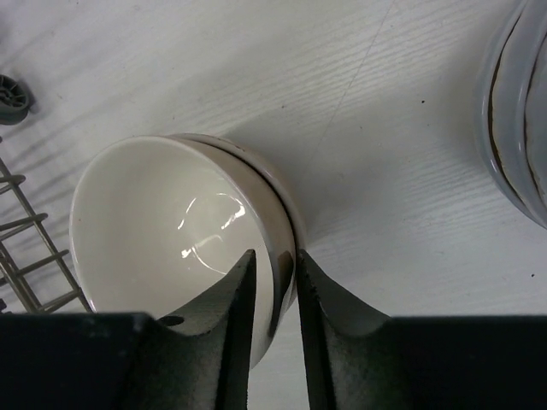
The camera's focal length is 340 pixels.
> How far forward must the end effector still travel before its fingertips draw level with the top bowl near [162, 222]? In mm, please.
44mm
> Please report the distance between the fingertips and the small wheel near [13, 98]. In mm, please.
226mm
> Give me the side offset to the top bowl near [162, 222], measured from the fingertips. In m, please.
left: 0.071m
